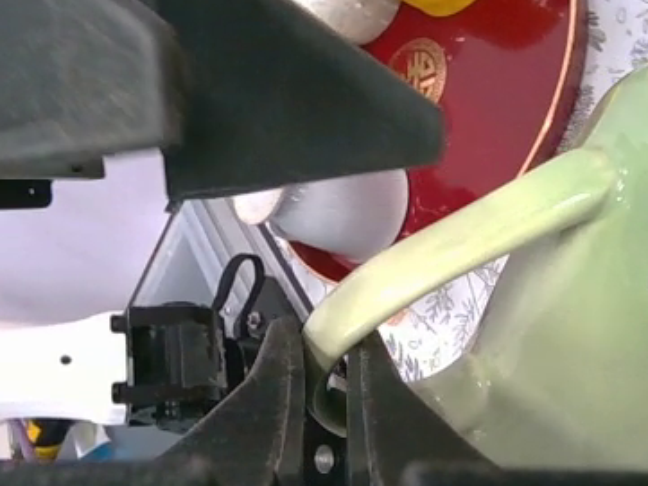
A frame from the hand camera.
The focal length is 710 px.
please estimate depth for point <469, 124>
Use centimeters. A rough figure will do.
Approximately 45 centimeters.
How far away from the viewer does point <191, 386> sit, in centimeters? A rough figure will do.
Around 46 centimeters.
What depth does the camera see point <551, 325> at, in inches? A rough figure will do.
Maybe 5 inches.
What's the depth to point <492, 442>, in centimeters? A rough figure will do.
The camera is 14 centimeters from point <492, 442>.
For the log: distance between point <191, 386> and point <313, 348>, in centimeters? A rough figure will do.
Approximately 35 centimeters.
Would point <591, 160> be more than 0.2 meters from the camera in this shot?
No
